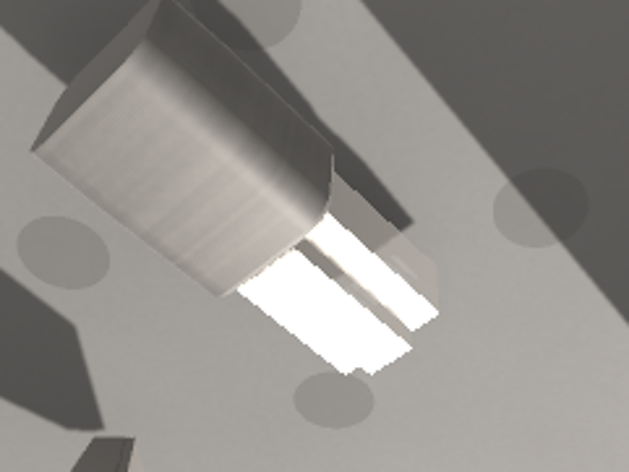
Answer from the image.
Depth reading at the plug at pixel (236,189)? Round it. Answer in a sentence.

The camera is 8cm from the plug at pixel (236,189).

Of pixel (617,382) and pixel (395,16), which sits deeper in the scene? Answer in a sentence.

Pixel (617,382) is farther.

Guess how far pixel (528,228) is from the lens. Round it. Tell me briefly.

Maybe 9cm.

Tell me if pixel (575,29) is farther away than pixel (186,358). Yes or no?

No

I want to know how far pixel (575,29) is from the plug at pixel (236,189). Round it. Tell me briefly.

~3cm

